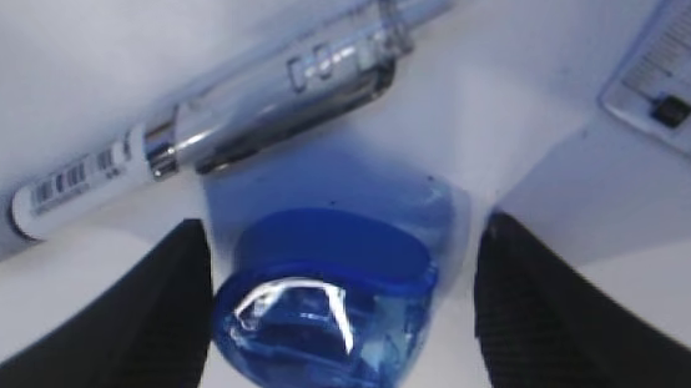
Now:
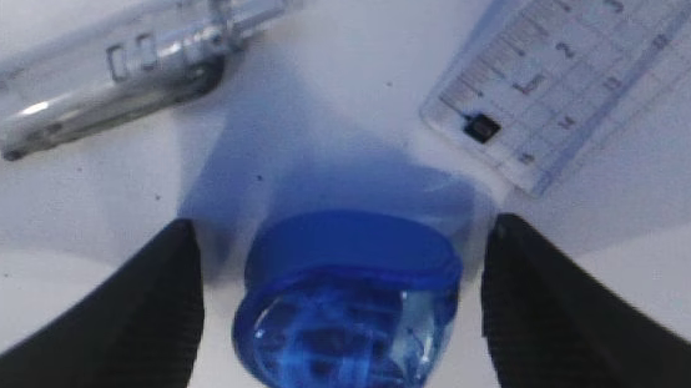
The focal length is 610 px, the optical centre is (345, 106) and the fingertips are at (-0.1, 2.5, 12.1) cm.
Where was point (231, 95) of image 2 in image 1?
[405, 94]
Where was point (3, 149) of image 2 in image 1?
[196, 163]
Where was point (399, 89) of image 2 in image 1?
[575, 76]
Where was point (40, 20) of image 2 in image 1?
[227, 37]
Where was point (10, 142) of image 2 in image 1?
[203, 157]
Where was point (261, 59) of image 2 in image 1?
[432, 56]
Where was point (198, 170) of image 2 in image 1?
[374, 172]
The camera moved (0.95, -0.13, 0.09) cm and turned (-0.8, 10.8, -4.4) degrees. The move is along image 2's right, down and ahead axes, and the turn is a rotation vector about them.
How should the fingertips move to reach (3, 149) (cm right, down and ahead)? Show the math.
Match in image 1: (196, 163)
Lens distortion: small
Without the rotation = (196, 163) rotated by (0.8, -10.8, 4.4) degrees = (63, 141)
Shift in x = 63 − 3 = 60 px
Pixels from centre = 63 − 345 = -282 px
Depth = (focal length × move right − pixels from centre × move ahead) ÷ shift = (610 × 0.95 − (-282) × 0.09) ÷ 60 = (579.5 − (-25.38)) ÷ 60 = 604.88 ÷ 60 = 10.1 cm
Right of the camera = (x − centre x) × depth ÷ focal length = (3 − 345) × 10.1 ÷ 610 = -5.7 cm
Down from the camera = (y − centre y) × depth ÷ focal length = (149 − 106) × 10.1 ÷ 610 = 0.7 cm
Offset = (right, down, depth) − fingertips = (-5.7, 0.7, 10.1) − (-0.1, 2.5, 12.1) = (-5.6, -1.8, -2.0) cm
Would closing now pinch that exact spot? no
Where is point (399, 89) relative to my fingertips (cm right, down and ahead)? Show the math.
Match in image 1: (575, 76)
Lens distortion: small
Without the rotation = (575, 76) rotated by (0.8, -10.8, 4.4) degrees = (453, 82)
Shift in x = 453 − 399 = 54 px
Pixels from centre = 453 − 345 = 108 px
Depth = (focal length × move right − pixels from centre × move ahead) ÷ shift = (610 × 0.95 − 108 × 0.09) ÷ 54 = (579.5 − 9.72) ÷ 54 = 569.78 ÷ 54 = 10.6 cm
Right of the camera = (x − centre x) × depth ÷ focal length = (399 − 345) × 10.6 ÷ 610 = 0.9 cm
Down from the camera = (y − centre y) × depth ÷ focal length = (89 − 106) × 10.6 ÷ 610 = -0.3 cm
Offset = (right, down, depth) − fingertips = (0.9, -0.3, 10.6) − (-0.1, 2.5, 12.1) = (1.0, -2.8, -1.5) cm
Would closing now pinch that exact spot? no
